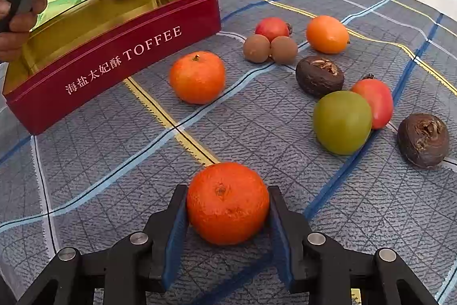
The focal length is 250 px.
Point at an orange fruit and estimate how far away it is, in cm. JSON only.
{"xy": [228, 196], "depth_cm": 10.0}
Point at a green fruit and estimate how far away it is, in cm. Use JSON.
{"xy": [343, 114], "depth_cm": 12.4}
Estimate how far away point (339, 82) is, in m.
0.163
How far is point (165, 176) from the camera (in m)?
0.143
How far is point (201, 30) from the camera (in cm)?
24.0
